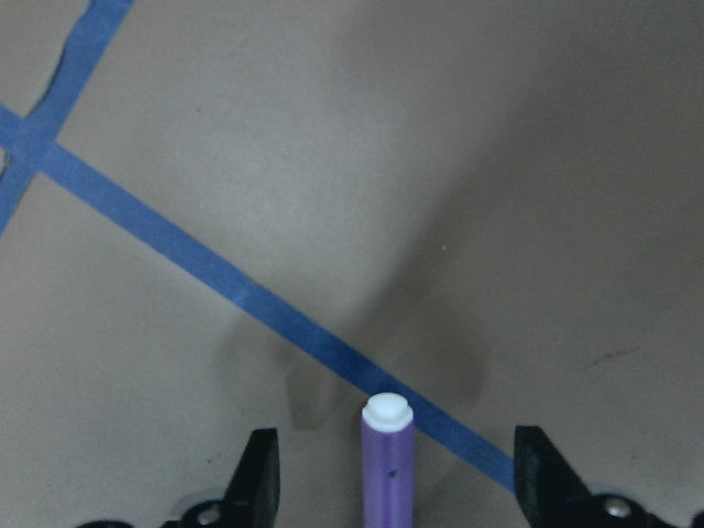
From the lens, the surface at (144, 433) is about 17 centimetres away.
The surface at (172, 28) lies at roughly 13 centimetres from the camera.
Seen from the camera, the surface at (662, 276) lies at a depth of 15 centimetres.
